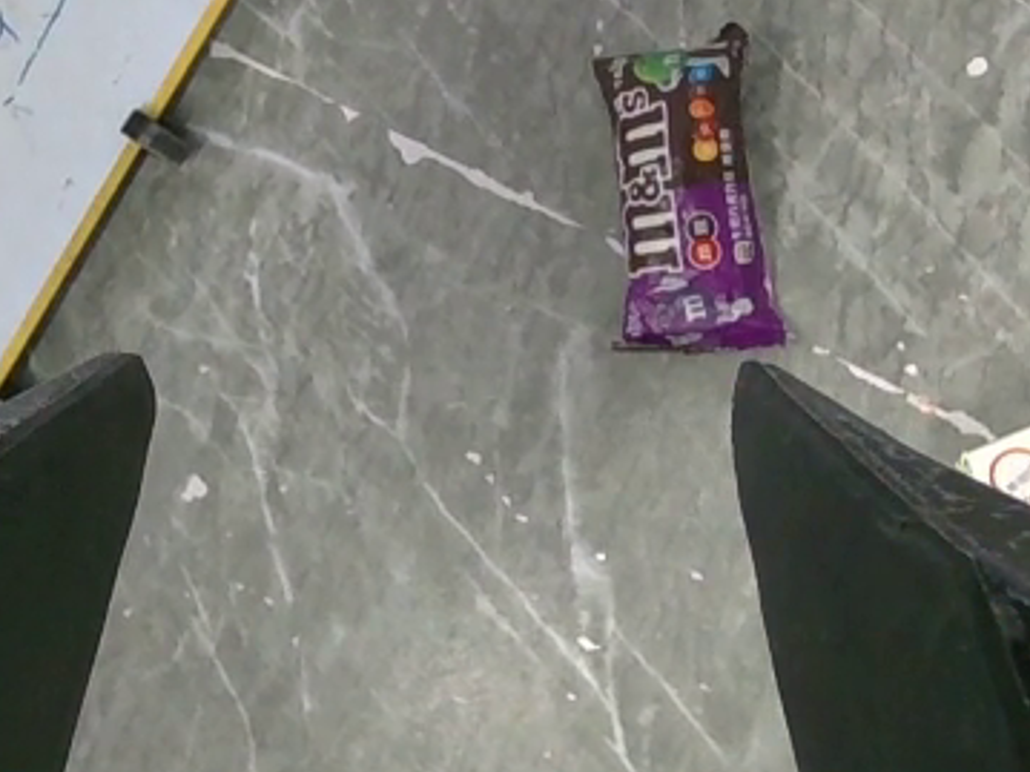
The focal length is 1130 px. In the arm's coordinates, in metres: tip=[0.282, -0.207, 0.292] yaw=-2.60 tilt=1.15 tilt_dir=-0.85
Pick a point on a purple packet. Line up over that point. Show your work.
Purple packet: at (698, 297)
Going straight down, the gripper lands at: (797, 481)
Offset right in the image ≈ -0.029 m
Offset up in the image ≈ 0.066 m
Image right, in the arm's axes = (cos(yaw), sin(yaw)) = (cos(-2.60), sin(-2.60)) = (-0.857, -0.516)
Image up, in the arm's axes = (-sin(yaw), cos(yaw)) = (0.516, -0.857)
Move = offset right * image right + offset up * image up = -0.029 * (-0.857, -0.516) + 0.066 * (0.516, -0.857) = (0.059, -0.042) m
Goal = tip + move = (0.282, -0.207) + (0.059, -0.042) = (0.341, -0.249) m
Length of the move = sqrt(0.059^2 + (-0.042)^2) = 0.072 m
Lined up before moving (within 0.02 m)? 0.072 >= 0.02, so no
